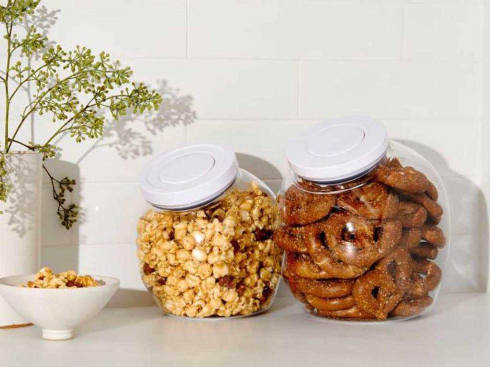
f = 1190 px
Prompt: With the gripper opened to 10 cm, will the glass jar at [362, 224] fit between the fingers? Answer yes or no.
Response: no

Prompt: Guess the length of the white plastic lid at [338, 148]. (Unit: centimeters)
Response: I'd say 13 cm.

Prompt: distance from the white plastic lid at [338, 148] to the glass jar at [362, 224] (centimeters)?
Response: My estimate is 10 cm.

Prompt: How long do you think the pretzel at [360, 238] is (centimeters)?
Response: About 9 cm.

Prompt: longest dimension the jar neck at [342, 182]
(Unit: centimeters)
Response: Roughly 12 cm at its longest.

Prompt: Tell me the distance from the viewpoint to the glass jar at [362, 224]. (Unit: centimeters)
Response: I'd say 145 cm.

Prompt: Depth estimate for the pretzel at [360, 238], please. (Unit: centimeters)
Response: Somewhere near 145 cm.

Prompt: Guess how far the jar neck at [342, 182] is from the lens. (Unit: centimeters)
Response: That's 145 cm.

